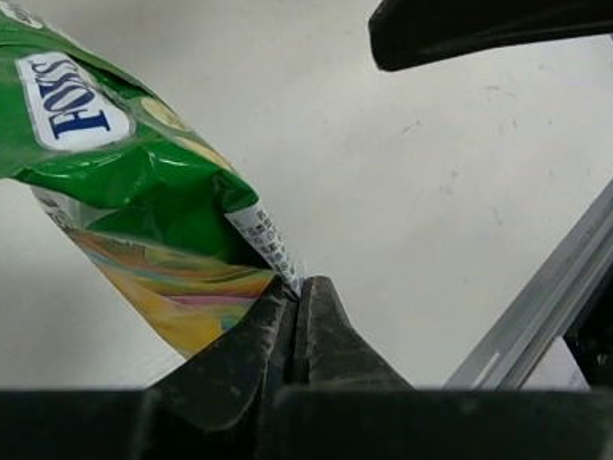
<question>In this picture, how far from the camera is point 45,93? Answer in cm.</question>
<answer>10.7 cm</answer>
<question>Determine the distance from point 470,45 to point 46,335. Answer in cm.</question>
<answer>23.4 cm</answer>
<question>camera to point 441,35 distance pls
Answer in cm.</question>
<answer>15.6 cm</answer>
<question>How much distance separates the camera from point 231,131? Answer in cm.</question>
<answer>37.5 cm</answer>
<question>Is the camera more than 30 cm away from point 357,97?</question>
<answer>Yes</answer>
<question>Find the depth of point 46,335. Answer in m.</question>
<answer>0.295 m</answer>
